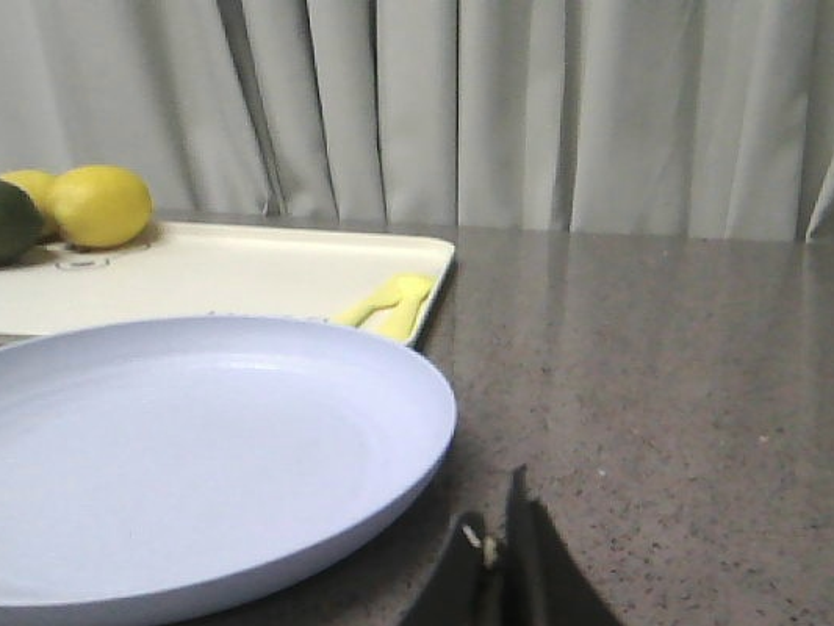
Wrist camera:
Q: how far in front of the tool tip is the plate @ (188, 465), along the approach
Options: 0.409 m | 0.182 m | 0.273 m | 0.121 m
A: 0.182 m
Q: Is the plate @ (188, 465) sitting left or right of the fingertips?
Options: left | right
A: left
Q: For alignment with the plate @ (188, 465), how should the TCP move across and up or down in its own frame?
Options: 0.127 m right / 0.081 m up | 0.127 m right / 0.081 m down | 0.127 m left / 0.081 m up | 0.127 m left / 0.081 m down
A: 0.127 m left / 0.081 m down
